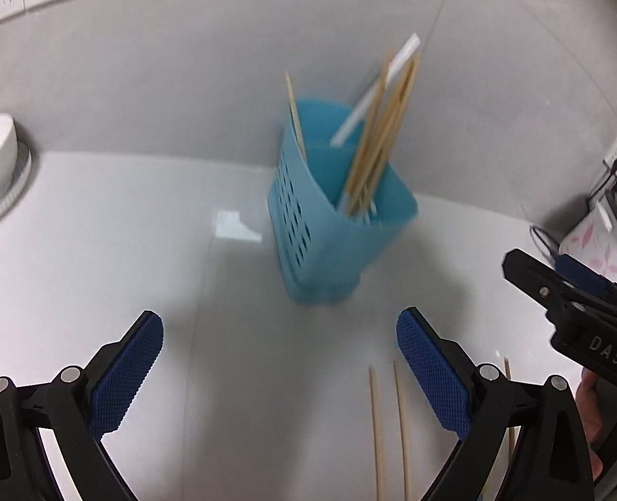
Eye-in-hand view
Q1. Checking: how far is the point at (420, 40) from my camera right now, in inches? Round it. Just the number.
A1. 9

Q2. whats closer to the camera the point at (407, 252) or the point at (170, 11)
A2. point at (170, 11)

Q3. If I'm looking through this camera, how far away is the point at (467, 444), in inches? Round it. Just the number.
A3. 2

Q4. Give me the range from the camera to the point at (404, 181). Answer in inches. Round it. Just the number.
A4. 16

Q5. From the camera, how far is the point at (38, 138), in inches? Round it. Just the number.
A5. 11

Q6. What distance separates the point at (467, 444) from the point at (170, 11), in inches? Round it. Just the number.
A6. 14

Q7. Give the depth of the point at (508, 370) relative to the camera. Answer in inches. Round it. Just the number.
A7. 12

